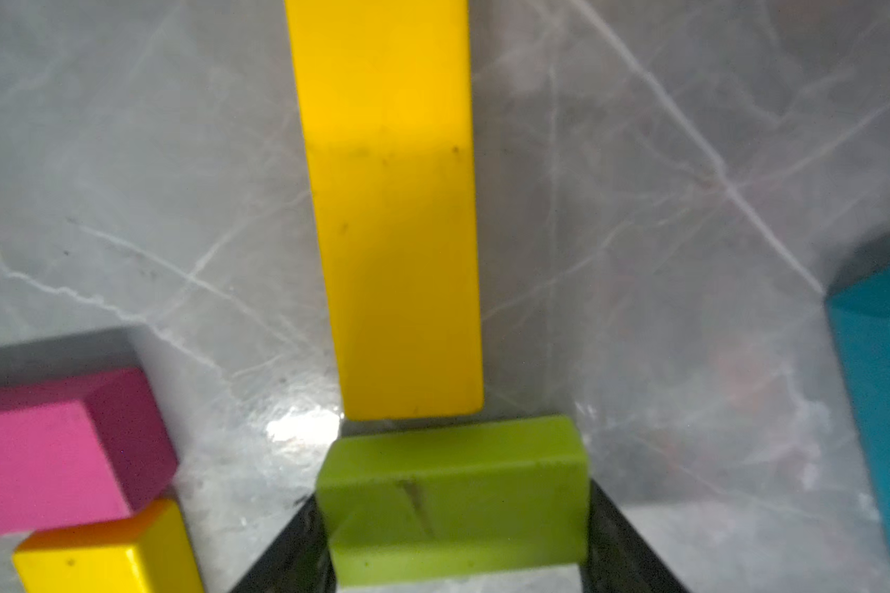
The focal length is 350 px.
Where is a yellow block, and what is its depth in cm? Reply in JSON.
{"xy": [381, 64], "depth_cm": 5.8}
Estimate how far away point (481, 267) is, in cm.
8.0
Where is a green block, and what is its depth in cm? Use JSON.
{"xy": [458, 500], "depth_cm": 7.6}
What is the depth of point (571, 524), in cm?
7.8
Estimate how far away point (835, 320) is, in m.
0.083
